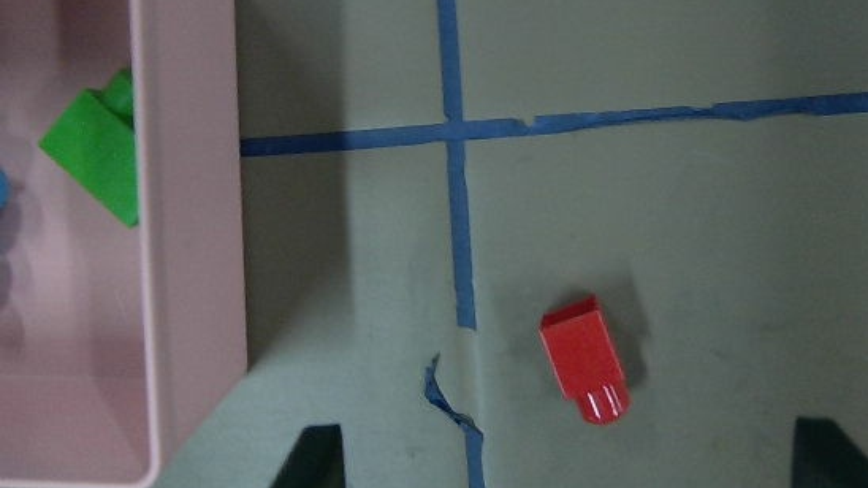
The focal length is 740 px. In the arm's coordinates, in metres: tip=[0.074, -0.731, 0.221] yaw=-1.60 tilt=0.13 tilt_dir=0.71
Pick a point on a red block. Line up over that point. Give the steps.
Red block: at (575, 335)
Where the gripper would land: (573, 277)
Gap right in the picture: about 0.001 m
Gap up in the picture: about -0.024 m
Picture right, in the arm's axes = (cos(yaw), sin(yaw)) = (cos(-1.60), sin(-1.60)) = (-0.029, -1.000)
Picture up, in the arm's axes = (-sin(yaw), cos(yaw)) = (1.000, -0.029)
Move = gap right * picture right + gap up * picture up = 0.001 * (-0.029, -1.000) + (-0.024) * (1.000, -0.029) = (-0.024, 0.000) m
Goal = tip + move = (0.074, -0.731) + (-0.024, 0.000) = (0.050, -0.731) m
Distance to move = sqrt((-0.024)^2 + 0.000^2) = 0.024 m
Already lined up (within 0.02 m)? 0.024 >= 0.02, so no
